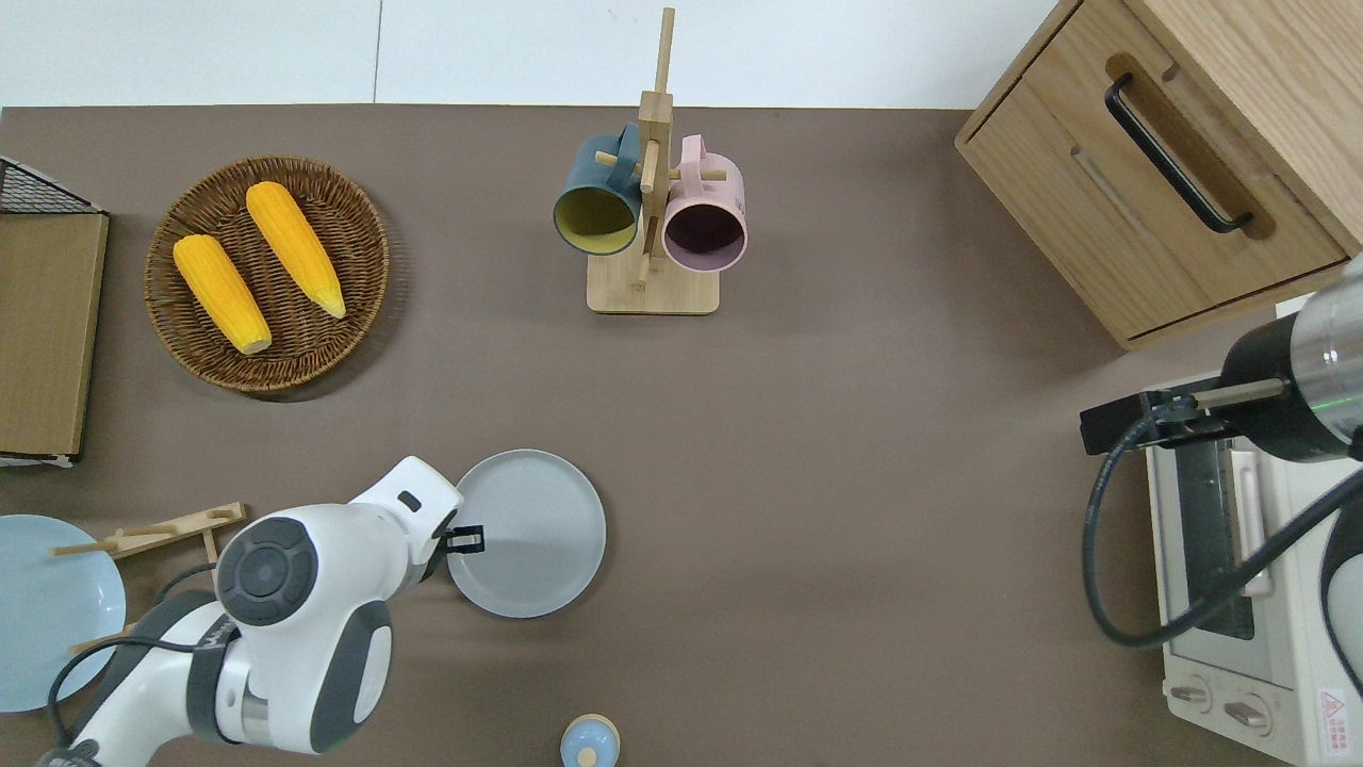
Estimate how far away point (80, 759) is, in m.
0.46
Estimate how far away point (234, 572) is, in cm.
48.9
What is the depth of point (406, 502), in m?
0.64
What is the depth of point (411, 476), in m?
0.65
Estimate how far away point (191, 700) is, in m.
0.51
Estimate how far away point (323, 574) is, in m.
0.50
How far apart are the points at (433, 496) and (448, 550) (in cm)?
10.8
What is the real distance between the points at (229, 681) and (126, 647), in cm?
8.0
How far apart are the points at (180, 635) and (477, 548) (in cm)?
27.1
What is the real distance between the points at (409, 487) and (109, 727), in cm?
25.0
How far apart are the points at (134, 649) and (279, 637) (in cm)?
12.1
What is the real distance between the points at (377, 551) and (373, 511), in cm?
5.4
